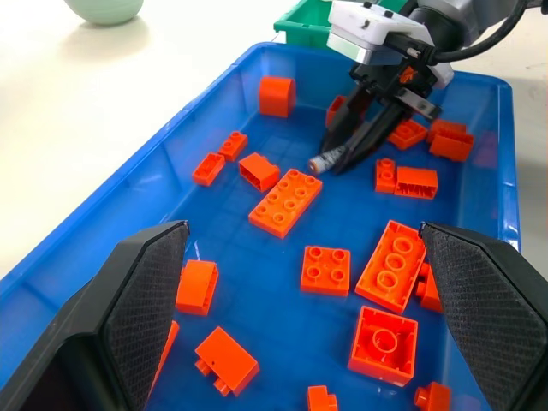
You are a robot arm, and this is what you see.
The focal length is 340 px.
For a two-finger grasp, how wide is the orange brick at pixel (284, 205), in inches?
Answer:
1.1 in
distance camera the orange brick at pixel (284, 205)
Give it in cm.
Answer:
24.3 cm
